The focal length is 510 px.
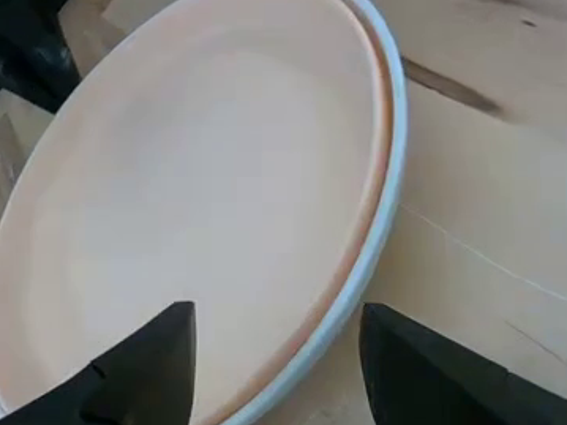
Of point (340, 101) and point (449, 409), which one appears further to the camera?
point (340, 101)

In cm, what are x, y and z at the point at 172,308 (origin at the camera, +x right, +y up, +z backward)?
(-2.2, -1.9, -9.8)

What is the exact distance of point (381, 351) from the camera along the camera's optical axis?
91 millimetres

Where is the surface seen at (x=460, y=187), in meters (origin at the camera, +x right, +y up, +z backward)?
(0.048, 0.007, -0.150)

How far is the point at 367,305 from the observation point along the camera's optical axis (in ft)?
0.35

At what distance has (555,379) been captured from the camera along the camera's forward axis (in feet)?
0.39

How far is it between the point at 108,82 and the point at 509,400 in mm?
224

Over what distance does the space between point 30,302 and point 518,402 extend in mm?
201

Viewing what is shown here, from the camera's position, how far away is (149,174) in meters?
0.22

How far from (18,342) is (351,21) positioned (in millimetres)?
173

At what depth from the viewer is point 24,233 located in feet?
0.74

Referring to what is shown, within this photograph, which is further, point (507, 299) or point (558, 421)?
point (507, 299)

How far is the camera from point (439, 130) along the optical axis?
0.532ft

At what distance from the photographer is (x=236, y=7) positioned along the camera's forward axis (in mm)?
211

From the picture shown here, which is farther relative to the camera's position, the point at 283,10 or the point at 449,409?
the point at 283,10

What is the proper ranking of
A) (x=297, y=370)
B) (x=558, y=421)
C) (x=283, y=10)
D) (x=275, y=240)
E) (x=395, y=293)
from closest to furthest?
1. (x=558, y=421)
2. (x=297, y=370)
3. (x=395, y=293)
4. (x=275, y=240)
5. (x=283, y=10)

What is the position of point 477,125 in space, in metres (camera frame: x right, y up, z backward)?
(0.055, 0.025, -0.156)

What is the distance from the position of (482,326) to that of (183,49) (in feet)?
0.56

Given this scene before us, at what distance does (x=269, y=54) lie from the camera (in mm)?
203

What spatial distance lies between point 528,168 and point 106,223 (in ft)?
0.54

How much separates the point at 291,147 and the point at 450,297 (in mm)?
77

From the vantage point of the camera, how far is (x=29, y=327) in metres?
0.20

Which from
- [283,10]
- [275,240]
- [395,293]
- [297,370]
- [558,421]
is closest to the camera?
[558,421]
